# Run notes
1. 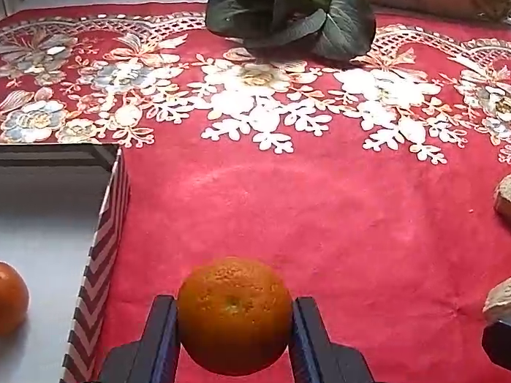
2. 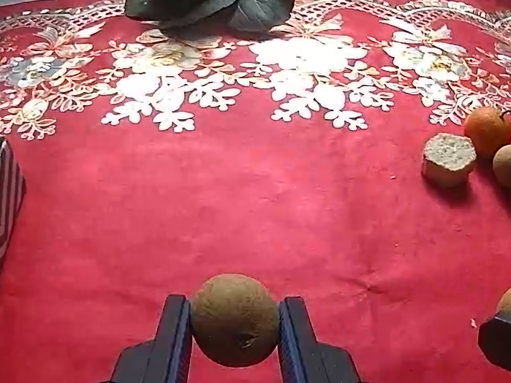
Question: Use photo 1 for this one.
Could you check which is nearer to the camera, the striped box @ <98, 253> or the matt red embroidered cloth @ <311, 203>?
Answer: the striped box

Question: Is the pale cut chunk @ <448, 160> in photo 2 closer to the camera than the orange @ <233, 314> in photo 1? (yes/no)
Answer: no

